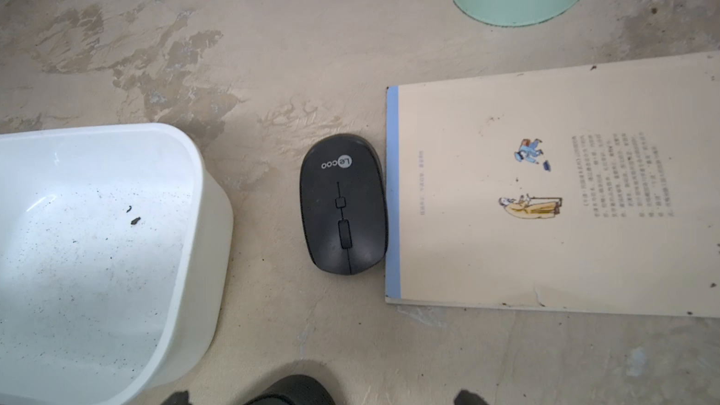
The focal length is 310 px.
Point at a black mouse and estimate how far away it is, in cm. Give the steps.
Pixel: (342, 184)
Opposite edges: (337, 134), (349, 273)
Apparent span = √((349 − 337)² + (273 − 134)²) = 140 px
Physical span ≈ 9.1 cm
Distance = focal length × physical span ÷ apparent span = 310 × 9.1 ÷ 140 = 20.1 cm
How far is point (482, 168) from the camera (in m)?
0.215
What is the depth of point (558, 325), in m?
0.182
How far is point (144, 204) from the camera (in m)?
0.277
